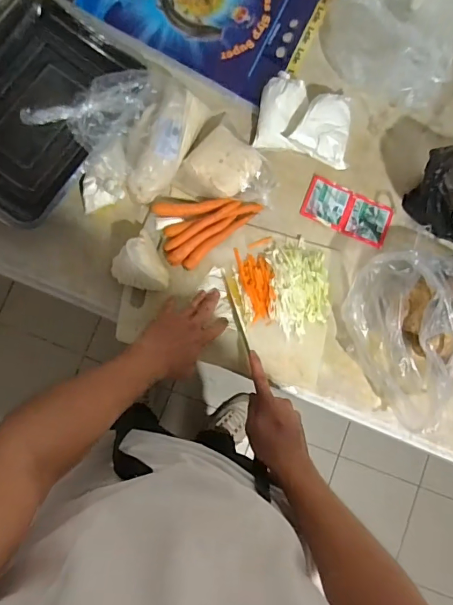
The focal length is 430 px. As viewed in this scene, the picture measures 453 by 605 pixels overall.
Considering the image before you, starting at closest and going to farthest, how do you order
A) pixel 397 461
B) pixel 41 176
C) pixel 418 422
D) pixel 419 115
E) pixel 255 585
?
pixel 255 585, pixel 418 422, pixel 41 176, pixel 419 115, pixel 397 461

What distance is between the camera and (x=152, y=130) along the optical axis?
659 mm

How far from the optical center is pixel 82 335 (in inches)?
55.54

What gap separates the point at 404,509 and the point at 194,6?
1507 millimetres

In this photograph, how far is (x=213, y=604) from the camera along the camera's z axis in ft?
0.808

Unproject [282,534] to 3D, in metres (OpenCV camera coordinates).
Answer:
(0.048, 0.200, 0.370)

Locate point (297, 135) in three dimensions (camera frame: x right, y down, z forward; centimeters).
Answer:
(11.4, -26.9, 68.7)

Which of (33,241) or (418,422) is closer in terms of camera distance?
(418,422)

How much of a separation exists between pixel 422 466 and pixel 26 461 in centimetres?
140.7

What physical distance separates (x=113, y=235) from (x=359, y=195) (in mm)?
428

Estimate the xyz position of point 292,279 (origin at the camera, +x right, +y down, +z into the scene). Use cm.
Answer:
(10.7, -3.8, 68.8)

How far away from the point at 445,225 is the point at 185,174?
41.0cm

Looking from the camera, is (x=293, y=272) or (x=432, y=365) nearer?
(x=432, y=365)

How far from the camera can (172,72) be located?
0.716 meters

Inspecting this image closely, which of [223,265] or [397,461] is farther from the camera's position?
[397,461]

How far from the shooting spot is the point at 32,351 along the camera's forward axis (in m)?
1.378

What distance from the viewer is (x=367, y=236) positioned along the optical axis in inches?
29.29

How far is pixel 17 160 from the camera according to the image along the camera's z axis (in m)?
0.678

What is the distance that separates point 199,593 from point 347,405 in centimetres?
51.4

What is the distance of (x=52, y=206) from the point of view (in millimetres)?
661

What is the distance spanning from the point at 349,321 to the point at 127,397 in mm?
375

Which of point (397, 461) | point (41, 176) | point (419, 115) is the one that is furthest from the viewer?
point (397, 461)

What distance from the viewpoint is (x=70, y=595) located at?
0.213 metres
